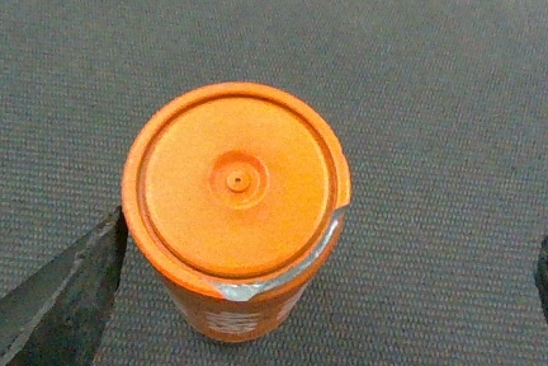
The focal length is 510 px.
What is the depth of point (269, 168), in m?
0.096
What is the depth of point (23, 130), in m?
0.190
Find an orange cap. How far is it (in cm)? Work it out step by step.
Location: (235, 181)
Endpoints: (127, 220), (339, 144)
Size in the image = √((339 − 127)² + (220 − 144)²) = 225 px
Real size ≈ 4.2 cm
Distance = focal length × real size ÷ size in the image = 510 × 4.2 ÷ 225 = 9.5 cm
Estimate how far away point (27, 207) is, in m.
0.175
